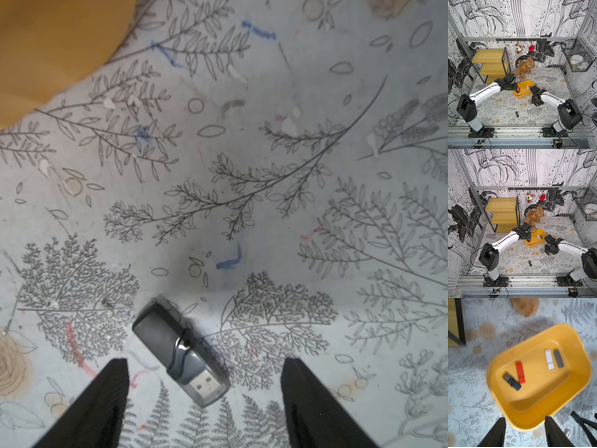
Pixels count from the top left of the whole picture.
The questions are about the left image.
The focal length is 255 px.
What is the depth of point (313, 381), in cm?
7.9
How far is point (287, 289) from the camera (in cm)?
12.0
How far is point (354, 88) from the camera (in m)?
0.10
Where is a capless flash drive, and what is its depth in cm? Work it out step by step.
Pixel: (181, 352)
Edges: (143, 309), (220, 397)
Apparent size = sqrt((220 - 143)**2 + (397 - 309)**2) = 117 px
Actual size ~ 5.6 cm
Depth = focal length * actual size / apparent size = 255 * 5.6 / 117 = 12.2 cm
